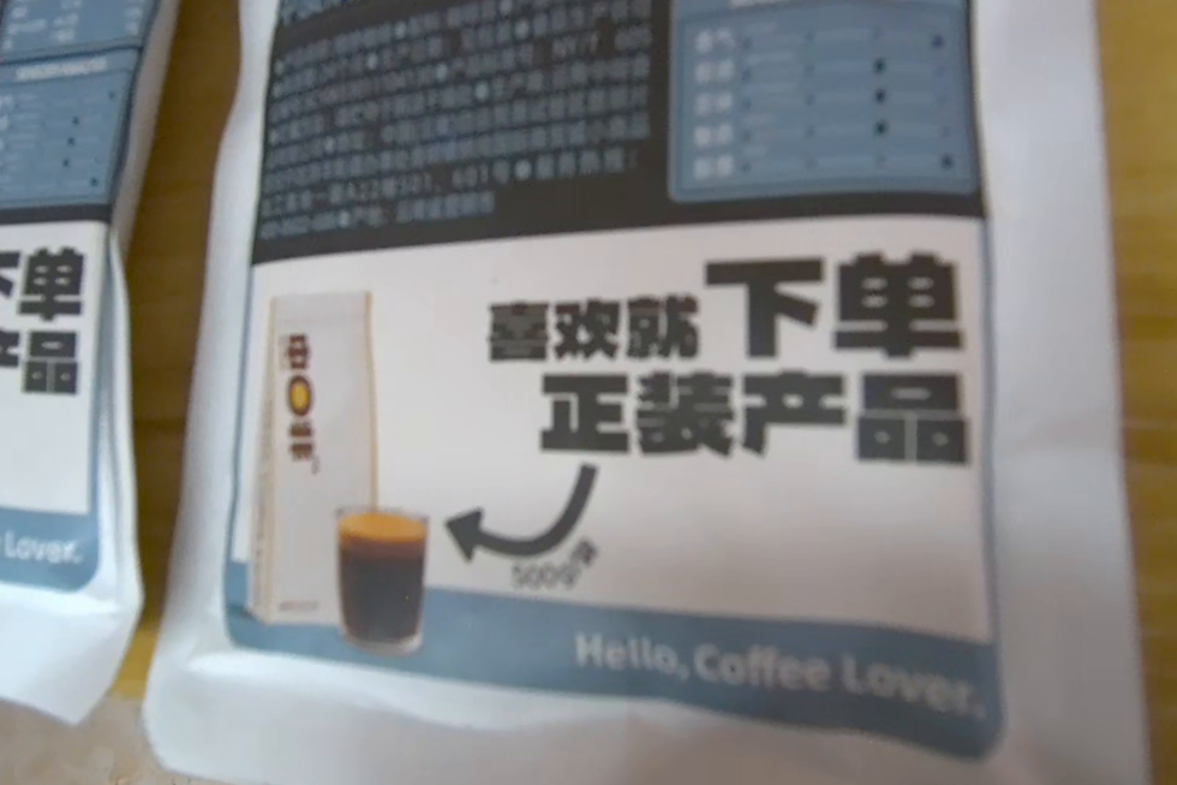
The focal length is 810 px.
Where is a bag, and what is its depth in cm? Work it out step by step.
Pixel: (664, 114)
Edges: (204, 302), (1112, 302)
Size in the image = 1112 - 204 = 908 px
Physical size ≈ 9.5 cm
Depth = focal length * physical size / size in the image = 810 * 9.5 / 908 = 8.5 cm
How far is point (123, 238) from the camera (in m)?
0.10
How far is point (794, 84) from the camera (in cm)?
7.6
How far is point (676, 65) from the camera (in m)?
0.08
